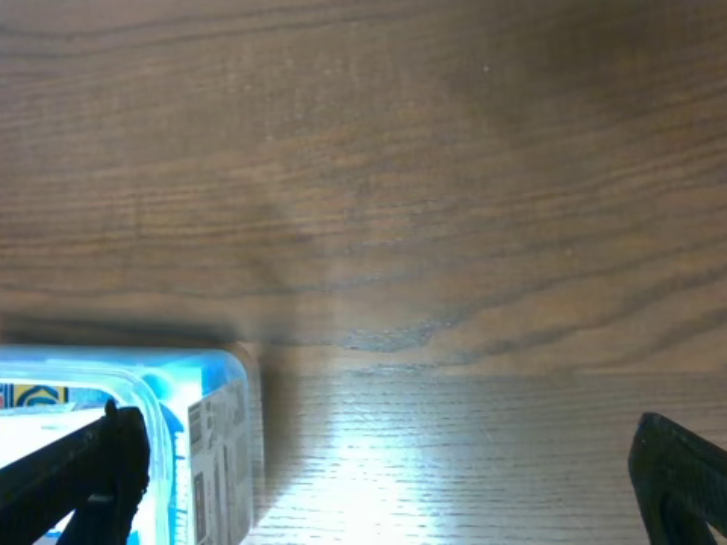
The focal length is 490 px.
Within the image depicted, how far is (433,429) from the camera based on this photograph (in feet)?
0.850

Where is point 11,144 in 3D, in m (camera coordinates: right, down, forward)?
(-0.226, -0.083, 0.325)

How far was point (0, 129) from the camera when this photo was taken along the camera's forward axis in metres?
0.327

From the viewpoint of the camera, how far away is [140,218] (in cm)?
30.2

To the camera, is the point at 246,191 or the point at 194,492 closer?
the point at 194,492

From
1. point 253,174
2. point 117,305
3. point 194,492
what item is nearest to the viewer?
point 194,492

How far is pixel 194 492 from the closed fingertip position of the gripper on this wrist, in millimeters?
167

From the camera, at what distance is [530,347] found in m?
0.245

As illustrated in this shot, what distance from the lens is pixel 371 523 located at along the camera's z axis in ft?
0.887

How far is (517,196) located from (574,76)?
0.064 meters

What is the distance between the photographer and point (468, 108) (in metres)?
0.249

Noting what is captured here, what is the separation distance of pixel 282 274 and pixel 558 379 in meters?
0.157

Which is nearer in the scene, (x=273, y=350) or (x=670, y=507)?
(x=670, y=507)

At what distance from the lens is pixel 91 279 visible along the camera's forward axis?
31.2cm

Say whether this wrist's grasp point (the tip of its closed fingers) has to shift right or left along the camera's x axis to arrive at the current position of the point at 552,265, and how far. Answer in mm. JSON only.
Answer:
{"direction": "right", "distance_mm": 90}

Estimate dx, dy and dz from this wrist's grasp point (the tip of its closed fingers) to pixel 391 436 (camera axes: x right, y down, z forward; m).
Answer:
(0.011, 0.054, 0.171)

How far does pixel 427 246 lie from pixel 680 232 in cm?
12.1

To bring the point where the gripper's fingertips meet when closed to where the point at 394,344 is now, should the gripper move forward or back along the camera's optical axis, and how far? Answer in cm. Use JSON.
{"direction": "forward", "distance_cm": 16.9}

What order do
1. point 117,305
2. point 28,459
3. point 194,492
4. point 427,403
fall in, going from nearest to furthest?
point 28,459 → point 194,492 → point 427,403 → point 117,305

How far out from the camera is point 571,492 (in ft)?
0.793

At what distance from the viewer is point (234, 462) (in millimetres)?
266

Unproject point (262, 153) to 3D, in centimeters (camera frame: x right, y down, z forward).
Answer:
(-5.6, -6.7, 28.0)

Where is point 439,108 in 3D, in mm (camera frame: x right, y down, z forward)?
(40, -85, 253)

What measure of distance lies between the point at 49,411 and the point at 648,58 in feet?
1.153

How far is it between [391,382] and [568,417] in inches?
3.61

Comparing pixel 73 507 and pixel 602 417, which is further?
pixel 602 417

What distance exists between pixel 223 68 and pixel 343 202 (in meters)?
0.106
